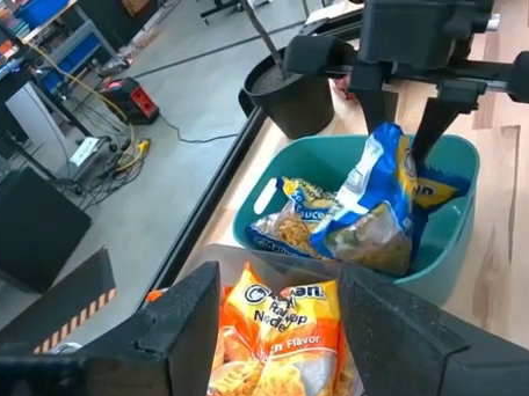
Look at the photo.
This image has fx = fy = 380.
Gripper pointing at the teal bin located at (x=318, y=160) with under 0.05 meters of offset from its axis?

No.

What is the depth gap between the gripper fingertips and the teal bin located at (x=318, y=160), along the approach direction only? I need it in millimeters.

318 millimeters.

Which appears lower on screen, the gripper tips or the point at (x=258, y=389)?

The point at (x=258, y=389).

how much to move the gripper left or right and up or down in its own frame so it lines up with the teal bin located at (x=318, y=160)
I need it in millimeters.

Right by 70 millimeters, down by 34 millimeters.

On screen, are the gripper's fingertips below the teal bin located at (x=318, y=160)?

Yes.

